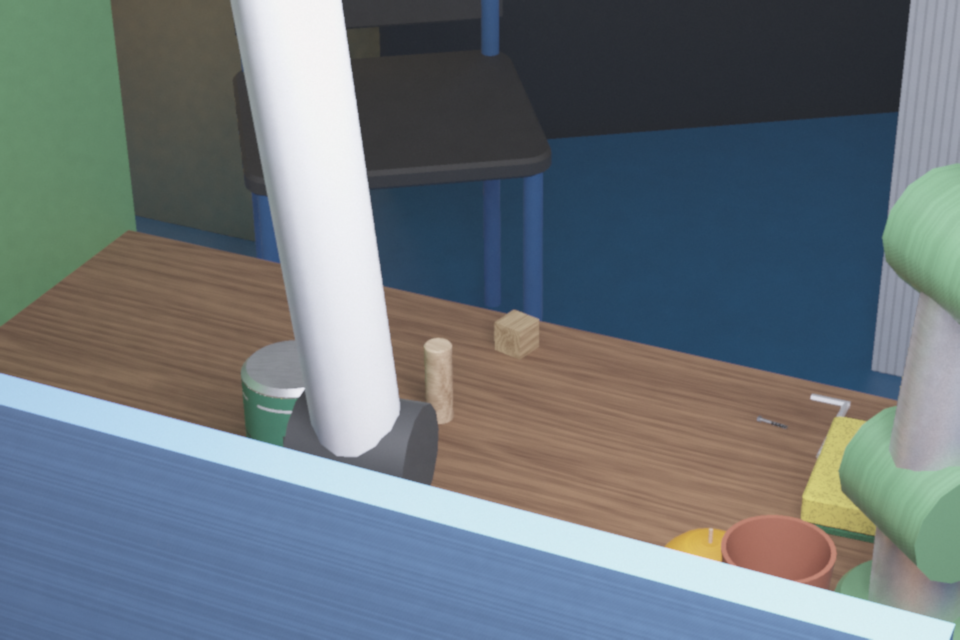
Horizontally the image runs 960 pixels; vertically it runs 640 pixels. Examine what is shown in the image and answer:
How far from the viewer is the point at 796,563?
1.201 meters

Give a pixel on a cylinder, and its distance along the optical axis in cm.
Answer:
[439, 378], 147.4 cm

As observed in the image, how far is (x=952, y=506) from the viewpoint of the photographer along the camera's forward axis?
3.790ft

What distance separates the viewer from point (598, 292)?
3337 mm

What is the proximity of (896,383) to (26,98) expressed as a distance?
182.3 cm

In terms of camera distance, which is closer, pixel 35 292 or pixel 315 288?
pixel 315 288

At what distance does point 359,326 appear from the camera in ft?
3.391

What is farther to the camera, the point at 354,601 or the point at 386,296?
the point at 386,296

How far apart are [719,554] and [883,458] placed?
0.409 ft

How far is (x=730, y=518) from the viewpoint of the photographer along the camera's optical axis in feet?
4.548

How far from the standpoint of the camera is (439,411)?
1489 mm

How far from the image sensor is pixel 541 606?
739 mm

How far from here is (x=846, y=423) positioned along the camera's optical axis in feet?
4.722

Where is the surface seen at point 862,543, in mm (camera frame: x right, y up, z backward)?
(269, -157, -1359)

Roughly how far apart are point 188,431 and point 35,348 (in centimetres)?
84.2

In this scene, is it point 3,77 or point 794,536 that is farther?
point 3,77

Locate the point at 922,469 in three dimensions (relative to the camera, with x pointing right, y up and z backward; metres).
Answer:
(0.267, -0.090, -1.167)

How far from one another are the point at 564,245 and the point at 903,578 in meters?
2.301
